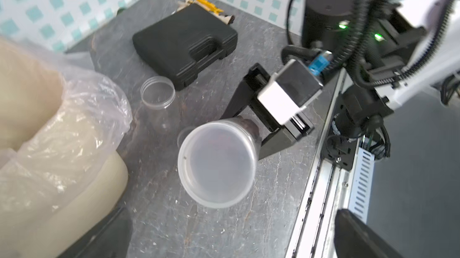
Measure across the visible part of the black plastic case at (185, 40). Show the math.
Real size ≈ 18.2 cm
Endpoints: (167, 17), (206, 67)
Size in pixels = √((206 - 167)² + (67 - 17)²) = 63 px
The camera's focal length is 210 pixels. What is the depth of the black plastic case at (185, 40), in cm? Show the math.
Depth = focal length × real size / size in pixels = 210 × 18.2 / 63 = 60.7 cm
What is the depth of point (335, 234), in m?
0.09
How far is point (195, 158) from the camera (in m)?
0.15
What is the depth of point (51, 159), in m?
0.19
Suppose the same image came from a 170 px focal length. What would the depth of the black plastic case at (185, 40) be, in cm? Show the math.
Depth = focal length × real size / size in pixels = 170 × 18.2 / 63 = 49.1 cm
